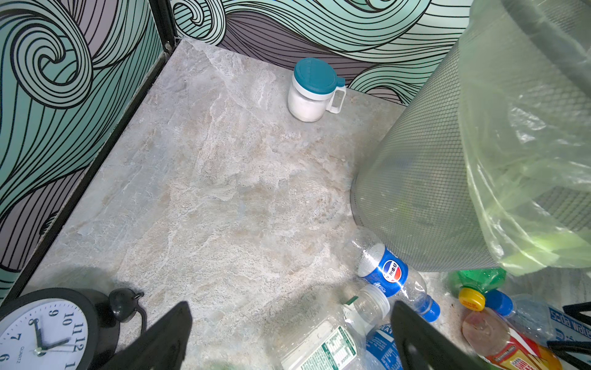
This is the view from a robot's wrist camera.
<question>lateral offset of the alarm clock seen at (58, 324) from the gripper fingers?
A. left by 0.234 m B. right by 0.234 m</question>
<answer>A</answer>
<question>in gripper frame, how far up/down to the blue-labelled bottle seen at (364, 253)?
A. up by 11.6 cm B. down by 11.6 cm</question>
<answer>B</answer>
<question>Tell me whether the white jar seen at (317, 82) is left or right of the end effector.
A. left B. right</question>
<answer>B</answer>
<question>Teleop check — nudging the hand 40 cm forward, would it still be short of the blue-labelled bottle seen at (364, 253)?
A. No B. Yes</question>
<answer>A</answer>
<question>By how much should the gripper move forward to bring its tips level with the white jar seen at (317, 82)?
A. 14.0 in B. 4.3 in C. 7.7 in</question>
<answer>A</answer>
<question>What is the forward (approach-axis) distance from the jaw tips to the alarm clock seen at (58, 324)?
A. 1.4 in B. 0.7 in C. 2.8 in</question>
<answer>C</answer>
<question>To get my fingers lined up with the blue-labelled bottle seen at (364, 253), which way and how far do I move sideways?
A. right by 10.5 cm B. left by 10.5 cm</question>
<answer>A</answer>
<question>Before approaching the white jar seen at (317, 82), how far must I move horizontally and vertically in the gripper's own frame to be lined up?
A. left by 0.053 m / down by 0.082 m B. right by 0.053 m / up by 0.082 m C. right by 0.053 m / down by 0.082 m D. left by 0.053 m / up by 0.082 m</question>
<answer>B</answer>
